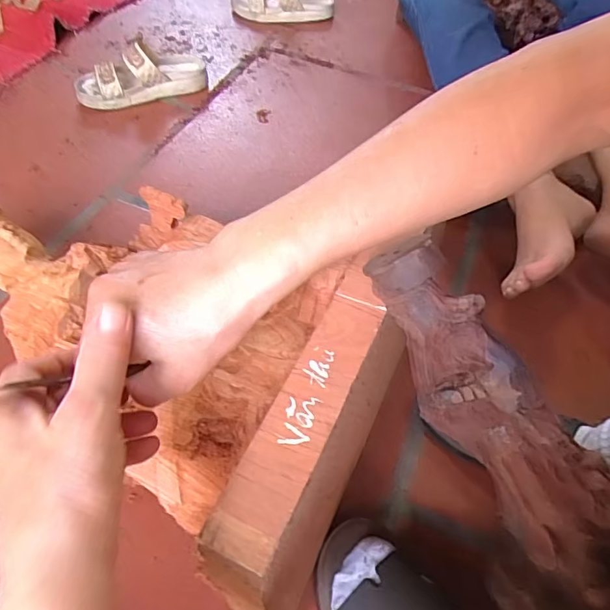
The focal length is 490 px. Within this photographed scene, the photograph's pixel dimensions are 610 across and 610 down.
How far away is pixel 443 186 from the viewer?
0.825 feet

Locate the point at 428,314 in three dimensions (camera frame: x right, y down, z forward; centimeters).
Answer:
(8.0, 0.6, 31.3)

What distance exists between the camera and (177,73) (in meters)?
0.857

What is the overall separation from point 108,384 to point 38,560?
71 millimetres

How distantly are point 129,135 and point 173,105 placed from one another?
11.1 centimetres

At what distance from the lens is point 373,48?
1.032m

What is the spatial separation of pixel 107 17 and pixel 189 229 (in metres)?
0.757

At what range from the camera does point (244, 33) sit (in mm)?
1034

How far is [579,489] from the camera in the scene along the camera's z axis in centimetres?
30.9

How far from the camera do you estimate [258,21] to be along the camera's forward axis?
106.4cm

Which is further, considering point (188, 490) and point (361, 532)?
point (361, 532)

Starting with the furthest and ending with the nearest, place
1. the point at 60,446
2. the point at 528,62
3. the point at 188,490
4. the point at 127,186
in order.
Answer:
the point at 127,186
the point at 188,490
the point at 528,62
the point at 60,446

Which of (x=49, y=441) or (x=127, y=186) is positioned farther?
(x=127, y=186)

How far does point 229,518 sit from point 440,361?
0.157m

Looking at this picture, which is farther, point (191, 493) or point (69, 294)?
point (69, 294)

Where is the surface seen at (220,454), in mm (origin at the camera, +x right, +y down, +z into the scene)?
(-60, 106, 344)

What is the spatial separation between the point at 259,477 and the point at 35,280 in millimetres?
341

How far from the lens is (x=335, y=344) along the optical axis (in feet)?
1.029

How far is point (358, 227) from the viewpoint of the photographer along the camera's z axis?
25.1cm

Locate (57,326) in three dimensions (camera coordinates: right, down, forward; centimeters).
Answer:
(-21.9, 1.9, 42.9)

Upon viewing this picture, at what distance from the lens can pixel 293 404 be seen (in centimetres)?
28.7

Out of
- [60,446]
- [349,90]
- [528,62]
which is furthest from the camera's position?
[349,90]

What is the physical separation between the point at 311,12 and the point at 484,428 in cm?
106.1
